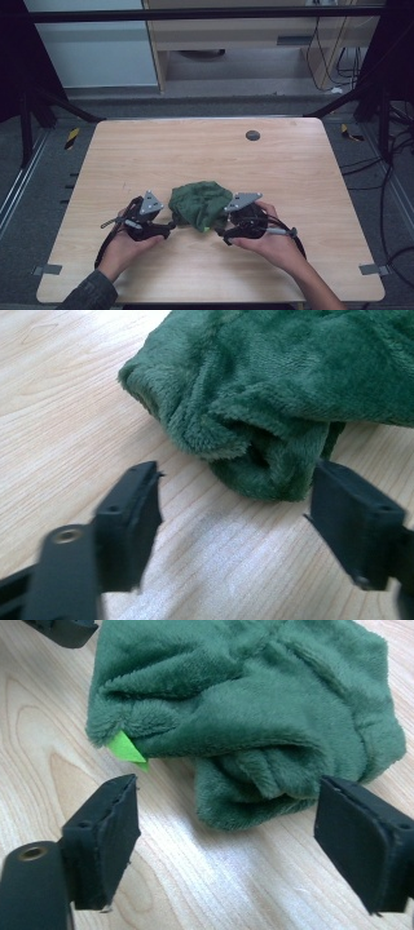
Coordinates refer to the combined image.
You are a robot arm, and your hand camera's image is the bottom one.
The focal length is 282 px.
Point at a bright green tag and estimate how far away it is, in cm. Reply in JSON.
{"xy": [126, 750], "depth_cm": 12.1}
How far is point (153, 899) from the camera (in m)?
0.128
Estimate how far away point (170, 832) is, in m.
0.143
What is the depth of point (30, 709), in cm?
17.4
